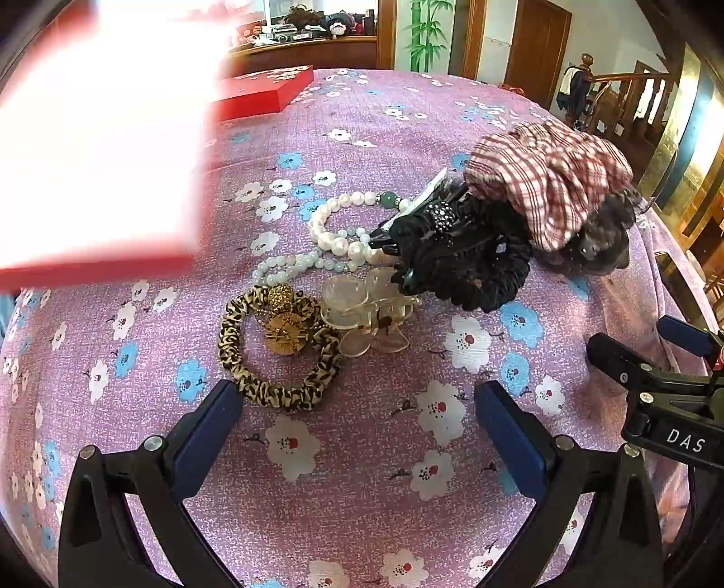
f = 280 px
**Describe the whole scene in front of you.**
You are facing a table covered with a purplish floral cloth, with hair accessories and beaded bracelets gathered in the middle. A blurry red and white object fills the upper left, and another red item lies farther back on the table. Behind the table is a room with wooden doors, a wooden railing and a green bamboo decoration.

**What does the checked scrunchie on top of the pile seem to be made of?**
It seems to be made of gathered fabric.

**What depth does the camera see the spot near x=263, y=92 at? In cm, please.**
around 28.6cm

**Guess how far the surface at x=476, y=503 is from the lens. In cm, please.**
around 8.6cm

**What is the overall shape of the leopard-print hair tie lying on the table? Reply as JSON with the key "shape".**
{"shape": "ring"}

